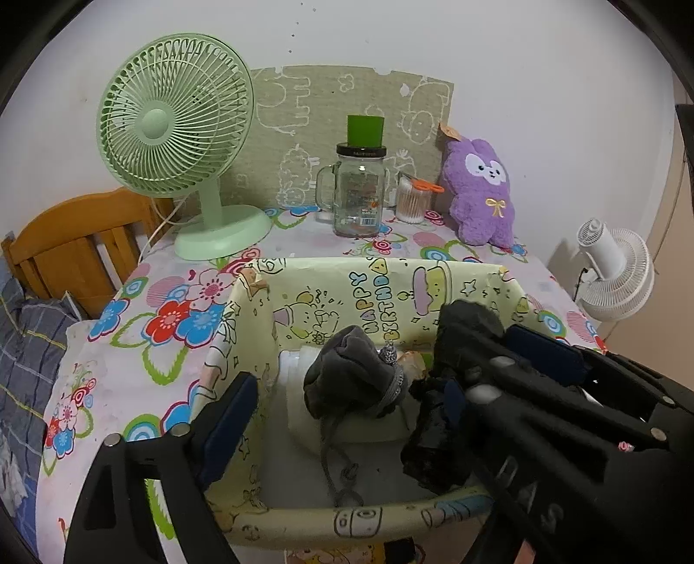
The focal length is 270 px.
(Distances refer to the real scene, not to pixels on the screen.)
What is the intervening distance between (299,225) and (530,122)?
22.06 inches

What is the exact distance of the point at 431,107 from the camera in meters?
0.384

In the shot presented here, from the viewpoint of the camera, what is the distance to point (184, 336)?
240 mm

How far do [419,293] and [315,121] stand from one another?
39.6cm

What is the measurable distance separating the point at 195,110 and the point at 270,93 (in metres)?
0.234

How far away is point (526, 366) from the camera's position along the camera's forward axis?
7.5 centimetres

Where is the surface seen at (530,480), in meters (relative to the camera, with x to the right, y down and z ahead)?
(0.035, 0.035, 0.034)

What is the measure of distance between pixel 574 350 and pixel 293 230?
0.407 meters

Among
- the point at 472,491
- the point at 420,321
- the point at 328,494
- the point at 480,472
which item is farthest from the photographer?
the point at 420,321

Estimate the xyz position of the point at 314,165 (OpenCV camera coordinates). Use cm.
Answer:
(-6.6, -25.9, 45.2)

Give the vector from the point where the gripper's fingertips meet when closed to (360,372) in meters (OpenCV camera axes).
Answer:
(0.006, 0.001, 0.002)

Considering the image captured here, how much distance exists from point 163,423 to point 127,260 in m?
0.534

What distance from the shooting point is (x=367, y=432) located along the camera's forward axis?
0.158 meters

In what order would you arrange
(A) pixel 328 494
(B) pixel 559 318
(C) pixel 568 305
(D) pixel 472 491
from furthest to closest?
(C) pixel 568 305 → (B) pixel 559 318 → (A) pixel 328 494 → (D) pixel 472 491

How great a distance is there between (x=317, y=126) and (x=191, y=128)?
26.4 cm

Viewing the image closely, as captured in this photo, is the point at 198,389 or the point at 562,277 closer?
the point at 198,389

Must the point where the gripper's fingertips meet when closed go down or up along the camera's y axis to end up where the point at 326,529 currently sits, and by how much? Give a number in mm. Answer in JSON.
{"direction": "down", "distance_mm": 37}

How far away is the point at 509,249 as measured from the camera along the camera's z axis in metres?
0.423

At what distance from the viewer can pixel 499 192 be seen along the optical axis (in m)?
0.382

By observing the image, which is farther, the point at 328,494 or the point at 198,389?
the point at 328,494

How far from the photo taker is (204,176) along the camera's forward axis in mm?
265

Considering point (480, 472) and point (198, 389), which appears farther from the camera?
point (198, 389)

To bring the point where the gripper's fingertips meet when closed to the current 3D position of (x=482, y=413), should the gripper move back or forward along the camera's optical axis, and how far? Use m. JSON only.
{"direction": "back", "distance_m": 0.075}

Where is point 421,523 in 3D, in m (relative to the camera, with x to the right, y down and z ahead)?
(0.024, 0.072, 0.063)

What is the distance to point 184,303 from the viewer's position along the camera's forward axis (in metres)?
0.277

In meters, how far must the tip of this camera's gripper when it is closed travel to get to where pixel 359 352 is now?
0.012

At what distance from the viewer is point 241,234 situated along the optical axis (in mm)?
371
